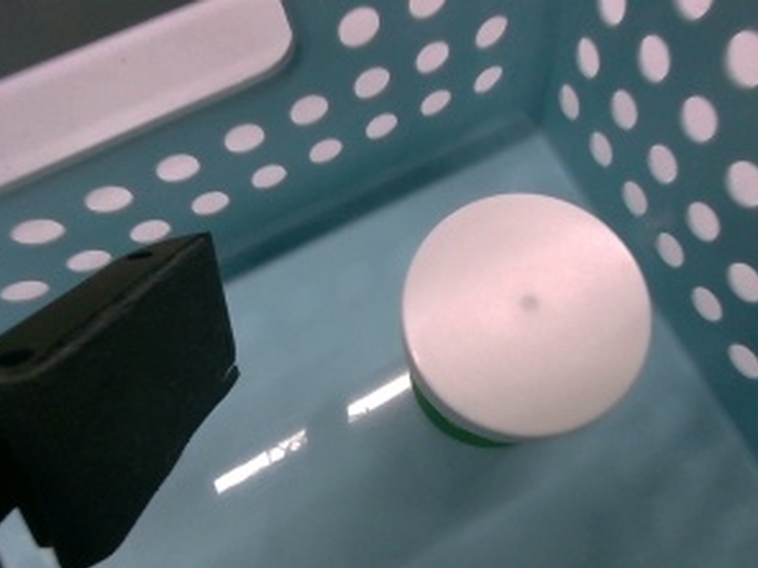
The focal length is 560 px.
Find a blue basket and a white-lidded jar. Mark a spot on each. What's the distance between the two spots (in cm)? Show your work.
Blue basket: pixel (720, 167), depth ≈ 10.4 cm
White-lidded jar: pixel (526, 313), depth ≈ 8.8 cm
Difference in the image plane ≈ 4.7 cm
Depth difference = 10.4 - 8.8 = 1.6 cm
Straight-line distance = √(difference in the image plane² + depth difference²) = √(4.7² + 1.6²) = 5.0 cm
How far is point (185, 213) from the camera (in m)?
0.13
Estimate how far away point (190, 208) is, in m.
0.13
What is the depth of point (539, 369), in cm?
8.6
